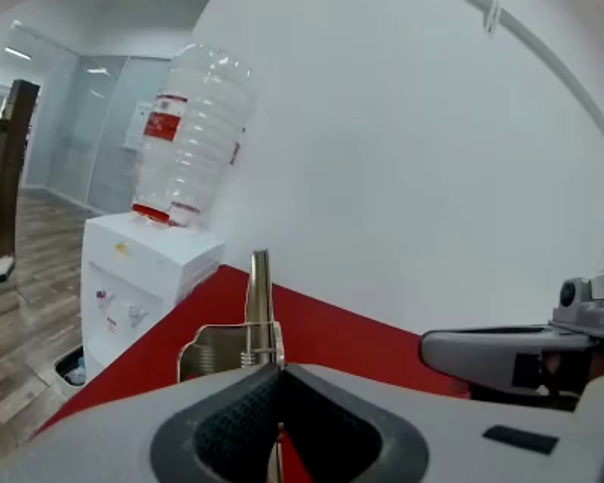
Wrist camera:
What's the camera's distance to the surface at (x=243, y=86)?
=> around 47.7 cm
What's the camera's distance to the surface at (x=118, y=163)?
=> around 266.4 cm
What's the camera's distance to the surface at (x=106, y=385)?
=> around 19.3 cm
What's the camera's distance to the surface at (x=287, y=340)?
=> around 46.7 cm
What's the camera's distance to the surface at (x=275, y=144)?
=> around 66.4 cm
